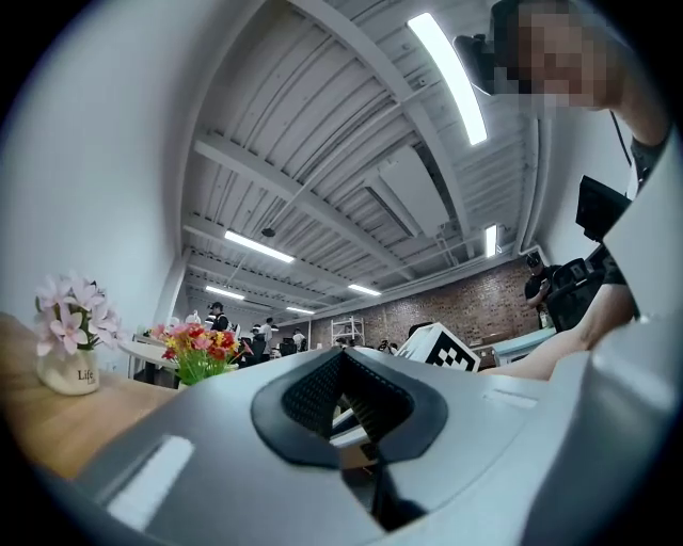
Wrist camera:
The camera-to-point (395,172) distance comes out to 1.73 meters.
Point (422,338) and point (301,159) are 2.41 meters apart.
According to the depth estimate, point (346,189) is 2.30 meters from the camera.
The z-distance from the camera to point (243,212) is 2.51 meters.
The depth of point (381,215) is 2.73 meters.
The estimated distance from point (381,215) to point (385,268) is 1.72 meters.
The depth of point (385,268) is 4.12 meters.
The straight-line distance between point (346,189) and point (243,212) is 1.82 meters.
